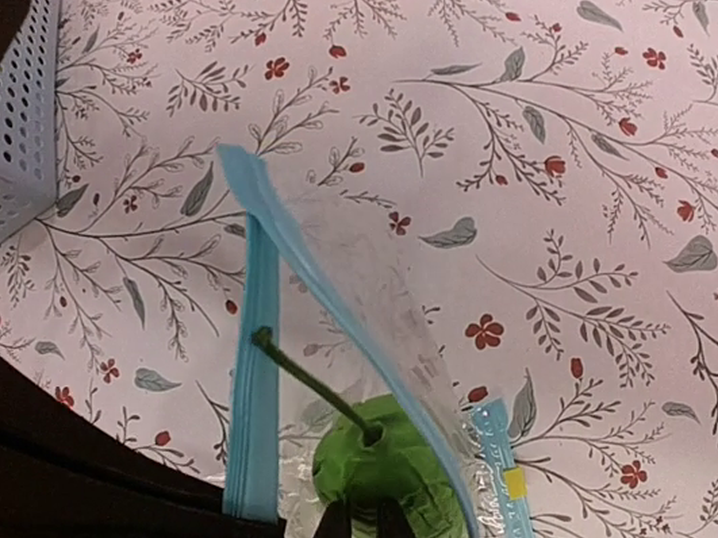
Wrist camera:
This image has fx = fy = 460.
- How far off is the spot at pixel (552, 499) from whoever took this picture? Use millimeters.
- 185 mm.
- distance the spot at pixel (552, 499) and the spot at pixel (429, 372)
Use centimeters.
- 8.7 cm.
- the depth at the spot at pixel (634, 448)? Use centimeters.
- 18.2 cm.
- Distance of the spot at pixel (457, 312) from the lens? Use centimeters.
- 21.3 cm.
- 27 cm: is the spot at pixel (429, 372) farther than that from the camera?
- Nope.
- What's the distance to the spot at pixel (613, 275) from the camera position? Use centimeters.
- 20.3 cm.
